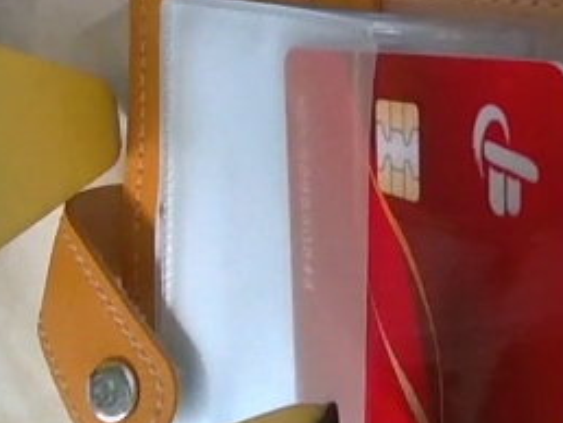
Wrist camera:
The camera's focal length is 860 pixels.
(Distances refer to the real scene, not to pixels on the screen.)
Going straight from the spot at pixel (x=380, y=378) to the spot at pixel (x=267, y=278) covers 3.3 centimetres.
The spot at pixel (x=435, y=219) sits 9.2 centimetres from the camera.
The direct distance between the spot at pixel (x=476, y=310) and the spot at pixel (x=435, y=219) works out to 1.1 centimetres.
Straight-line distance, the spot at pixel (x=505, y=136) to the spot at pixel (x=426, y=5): 3.5 centimetres.
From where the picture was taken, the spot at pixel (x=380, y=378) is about 10.4 centimetres away.
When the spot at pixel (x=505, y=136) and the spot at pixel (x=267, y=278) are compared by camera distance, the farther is the spot at pixel (x=267, y=278).
